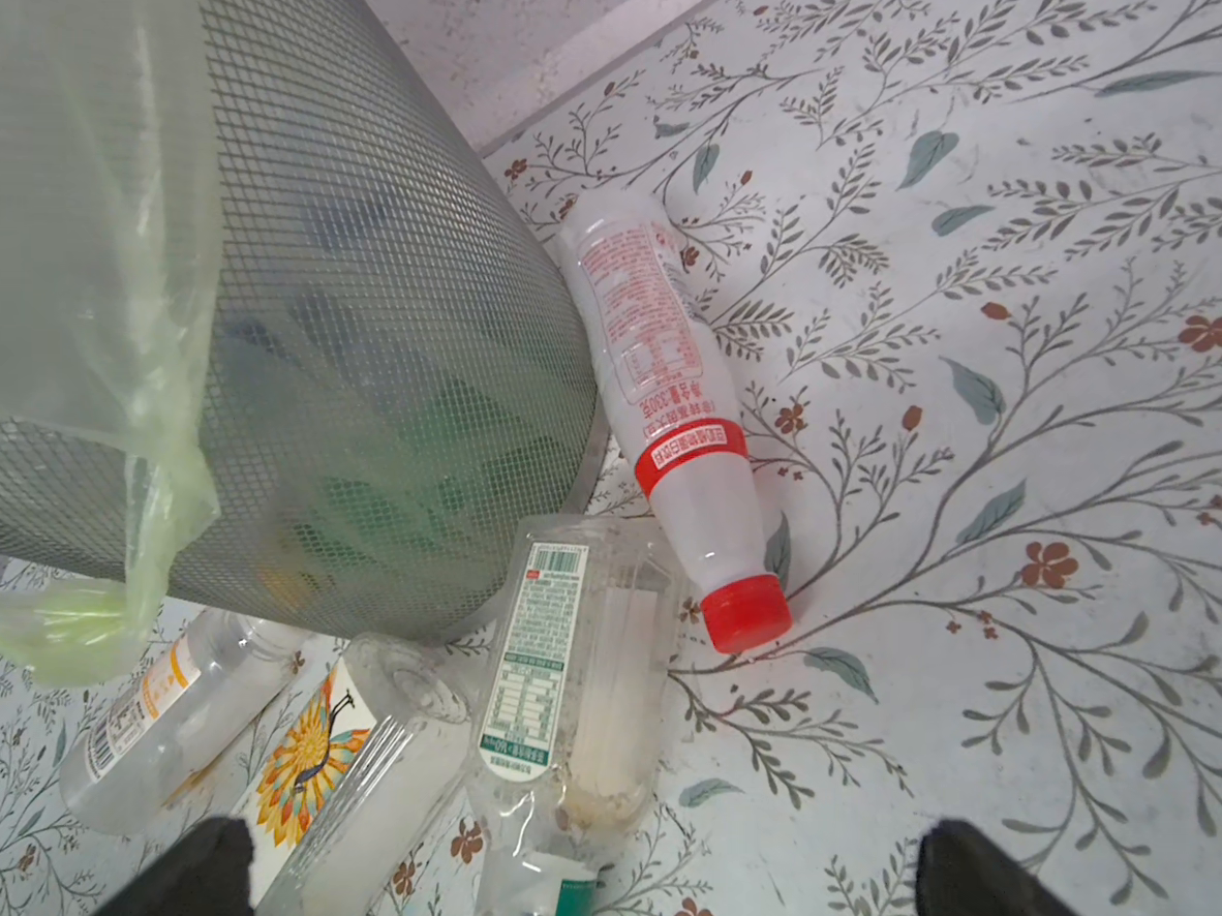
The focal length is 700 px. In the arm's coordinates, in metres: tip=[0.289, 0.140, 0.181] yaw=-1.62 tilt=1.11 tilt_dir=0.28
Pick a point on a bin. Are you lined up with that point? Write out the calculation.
Bin: at (356, 292)
Spot straight below the gripper: (877, 888)
Gap right in the picture ≈ -0.089 m
Gap up in the picture ≈ 0.154 m
Picture right, in the arm's axes = (cos(yaw), sin(yaw)) = (cos(-1.62), sin(-1.62)) = (-0.049, -0.999)
Picture up, in the arm's axes = (-sin(yaw), cos(yaw)) = (0.999, -0.049)
Move = gap right × picture right + gap up × picture up = -0.089 × (-0.049, -0.999) + 0.154 × (0.999, -0.049) = (0.158, 0.081) m
Goal = tip + move = (0.289, 0.140) + (0.158, 0.081) = (0.447, 0.221) m
Distance to move = √(0.158² + 0.081²) = 0.178 m
Lined up (within 0.02 m)? 0.178 ≥ 0.02, so no
